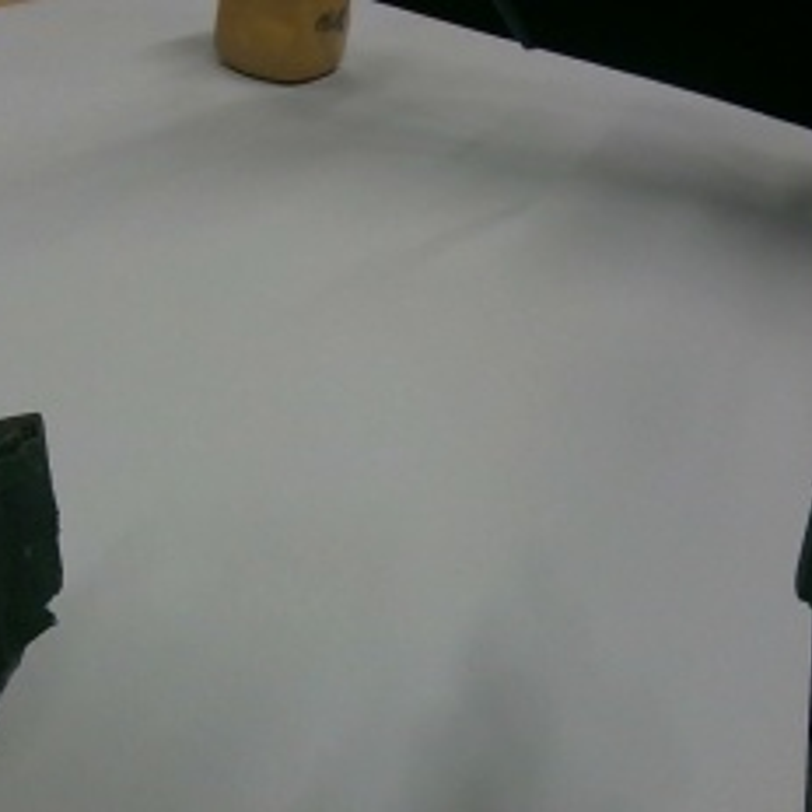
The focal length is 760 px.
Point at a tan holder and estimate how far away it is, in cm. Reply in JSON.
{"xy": [281, 36], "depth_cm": 42.6}
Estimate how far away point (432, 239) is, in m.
0.326
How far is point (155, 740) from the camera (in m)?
0.152
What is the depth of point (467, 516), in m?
0.210
